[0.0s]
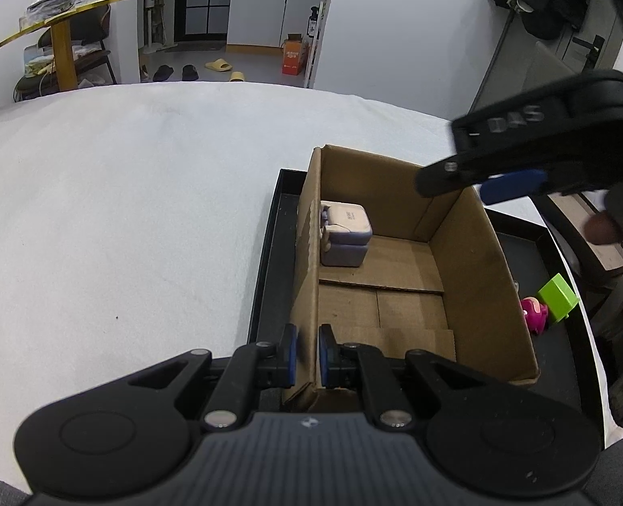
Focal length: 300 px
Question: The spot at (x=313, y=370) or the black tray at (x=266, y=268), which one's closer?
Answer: the spot at (x=313, y=370)

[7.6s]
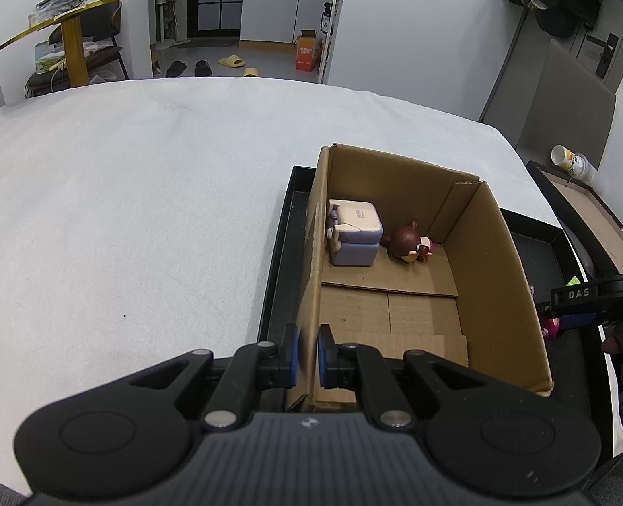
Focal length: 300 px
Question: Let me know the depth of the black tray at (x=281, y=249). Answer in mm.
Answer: 275 millimeters

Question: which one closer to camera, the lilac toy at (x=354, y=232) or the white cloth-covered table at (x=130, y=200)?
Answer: the lilac toy

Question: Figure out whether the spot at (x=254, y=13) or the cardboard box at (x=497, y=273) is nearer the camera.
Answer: the cardboard box at (x=497, y=273)

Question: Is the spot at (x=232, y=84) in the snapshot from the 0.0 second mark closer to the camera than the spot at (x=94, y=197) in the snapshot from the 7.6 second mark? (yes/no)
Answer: no

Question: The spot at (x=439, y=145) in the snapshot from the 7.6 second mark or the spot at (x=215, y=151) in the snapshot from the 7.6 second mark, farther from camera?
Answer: the spot at (x=439, y=145) in the snapshot from the 7.6 second mark

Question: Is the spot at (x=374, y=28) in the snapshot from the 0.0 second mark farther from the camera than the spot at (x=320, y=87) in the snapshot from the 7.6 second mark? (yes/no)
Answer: yes

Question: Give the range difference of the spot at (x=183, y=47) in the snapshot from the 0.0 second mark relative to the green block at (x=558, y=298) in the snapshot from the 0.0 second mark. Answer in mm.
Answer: 1905 millimeters

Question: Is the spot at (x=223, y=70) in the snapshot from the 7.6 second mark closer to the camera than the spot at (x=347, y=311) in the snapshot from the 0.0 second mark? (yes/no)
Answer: no

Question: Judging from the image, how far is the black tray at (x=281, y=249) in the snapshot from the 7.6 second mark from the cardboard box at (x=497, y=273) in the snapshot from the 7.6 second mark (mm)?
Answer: 190 millimeters

